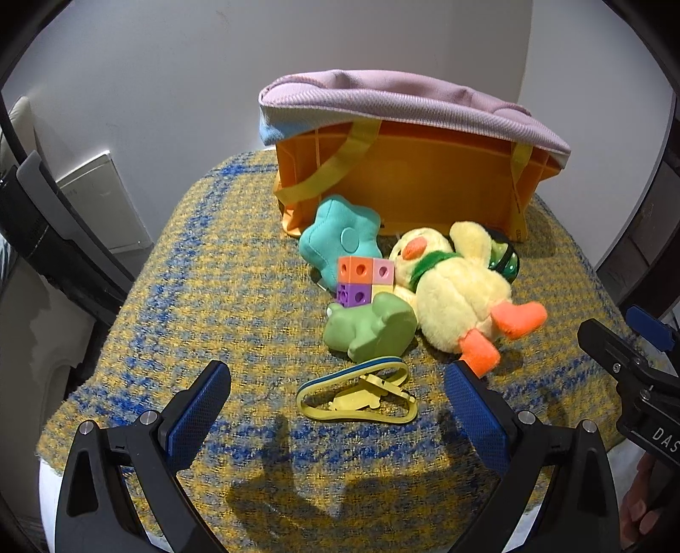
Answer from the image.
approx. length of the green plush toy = 0.061 m
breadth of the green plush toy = 0.034 m
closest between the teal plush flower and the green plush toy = the green plush toy
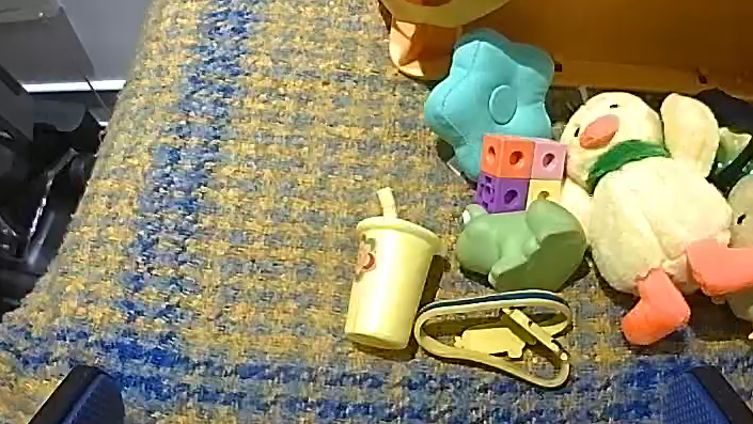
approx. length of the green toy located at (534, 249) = 0.063 m
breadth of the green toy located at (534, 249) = 0.036 m
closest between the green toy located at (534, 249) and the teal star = the green toy
